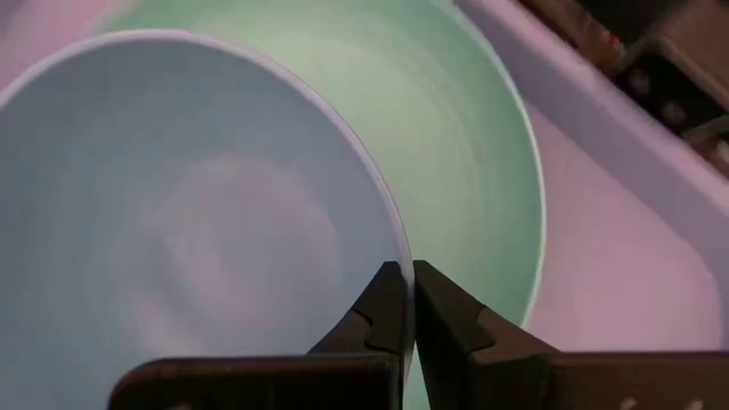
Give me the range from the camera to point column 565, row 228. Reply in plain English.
Point column 565, row 228 sits about 17.6 cm away.
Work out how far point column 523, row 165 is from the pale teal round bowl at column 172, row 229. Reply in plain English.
roughly 15.5 cm
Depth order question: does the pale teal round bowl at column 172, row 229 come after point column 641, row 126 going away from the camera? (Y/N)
N
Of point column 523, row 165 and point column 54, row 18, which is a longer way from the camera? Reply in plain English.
I think point column 54, row 18.
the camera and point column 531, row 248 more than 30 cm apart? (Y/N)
N
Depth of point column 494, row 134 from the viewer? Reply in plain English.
18.2 cm.
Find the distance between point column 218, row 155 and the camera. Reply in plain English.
Depth: 12.3 cm.
